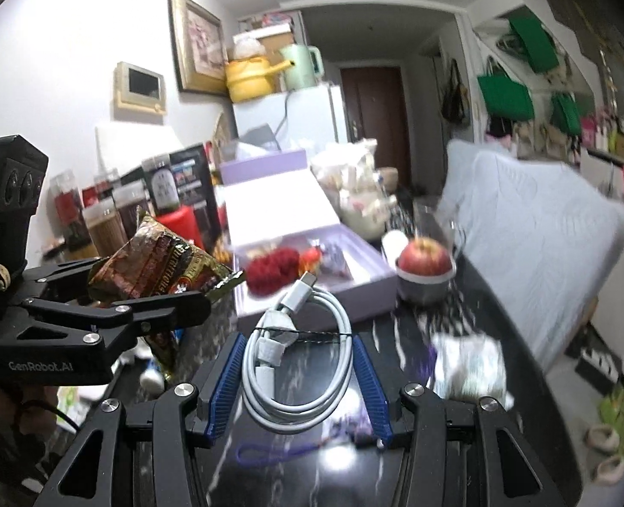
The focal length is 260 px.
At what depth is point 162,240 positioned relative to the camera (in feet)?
0.438

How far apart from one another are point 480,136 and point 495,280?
168.6cm

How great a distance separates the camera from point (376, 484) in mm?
155

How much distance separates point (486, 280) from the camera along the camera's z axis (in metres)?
0.486

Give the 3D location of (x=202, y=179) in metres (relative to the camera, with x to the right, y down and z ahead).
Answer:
(-0.250, -0.174, 0.555)

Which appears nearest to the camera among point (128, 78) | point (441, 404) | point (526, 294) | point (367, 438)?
point (441, 404)

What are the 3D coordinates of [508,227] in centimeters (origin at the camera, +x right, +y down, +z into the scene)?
(42.2, -6.2, 45.0)

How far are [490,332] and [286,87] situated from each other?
126.7 cm

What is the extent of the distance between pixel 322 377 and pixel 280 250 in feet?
0.839

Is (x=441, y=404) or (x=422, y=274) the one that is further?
(x=422, y=274)

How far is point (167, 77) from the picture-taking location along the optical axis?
0.686 m

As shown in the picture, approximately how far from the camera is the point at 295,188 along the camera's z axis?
610mm

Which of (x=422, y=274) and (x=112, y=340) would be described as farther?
(x=422, y=274)

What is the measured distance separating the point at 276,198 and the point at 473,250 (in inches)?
19.10

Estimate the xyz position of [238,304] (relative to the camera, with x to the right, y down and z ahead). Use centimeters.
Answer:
(-9.6, 6.6, 33.4)

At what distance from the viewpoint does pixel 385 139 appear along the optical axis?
3.640 m

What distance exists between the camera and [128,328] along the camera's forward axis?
90 millimetres

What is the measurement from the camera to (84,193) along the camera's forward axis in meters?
0.390

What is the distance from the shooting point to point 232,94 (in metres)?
1.045

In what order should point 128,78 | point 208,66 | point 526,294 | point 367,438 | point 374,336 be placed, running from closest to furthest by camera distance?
1. point 367,438
2. point 374,336
3. point 526,294
4. point 128,78
5. point 208,66

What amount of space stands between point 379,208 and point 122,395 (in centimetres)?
55.4

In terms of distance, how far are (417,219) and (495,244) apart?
22.7 cm

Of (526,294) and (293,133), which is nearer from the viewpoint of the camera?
(526,294)
